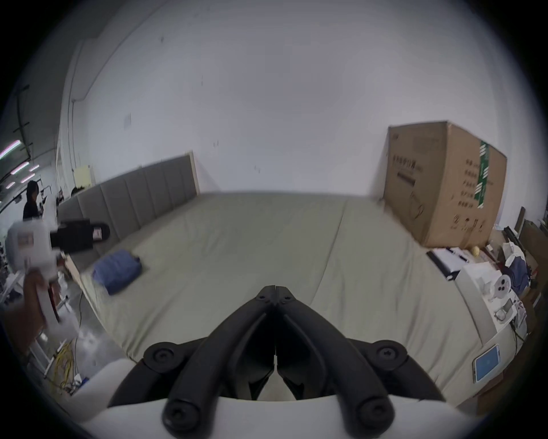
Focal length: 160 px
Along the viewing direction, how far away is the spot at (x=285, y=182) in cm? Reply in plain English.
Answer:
The spot at (x=285, y=182) lies at roughly 115.4 cm from the camera.
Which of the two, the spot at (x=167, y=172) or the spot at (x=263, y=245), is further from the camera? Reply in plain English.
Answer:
Depth comparison of the spot at (x=167, y=172) and the spot at (x=263, y=245): the farther is the spot at (x=167, y=172).
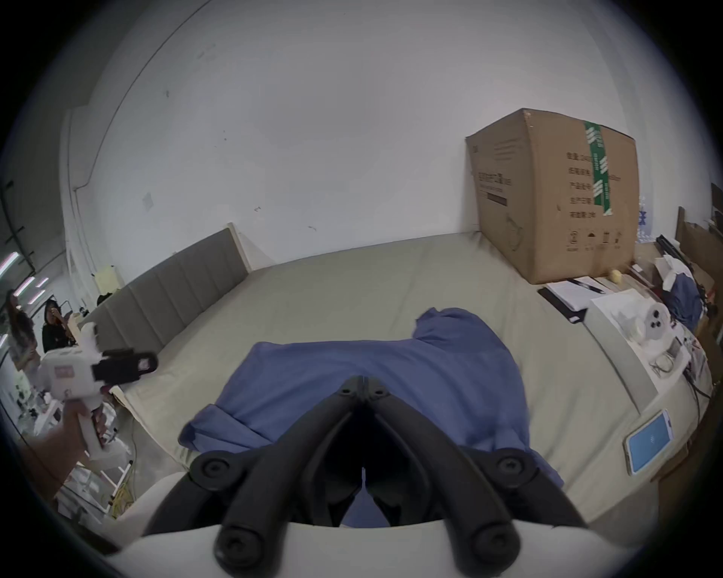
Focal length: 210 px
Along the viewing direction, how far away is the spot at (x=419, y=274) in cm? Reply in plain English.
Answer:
The spot at (x=419, y=274) lies at roughly 71.9 cm from the camera.
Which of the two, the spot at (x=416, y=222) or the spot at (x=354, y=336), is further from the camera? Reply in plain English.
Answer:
Depth comparison of the spot at (x=416, y=222) and the spot at (x=354, y=336): the farther is the spot at (x=416, y=222).
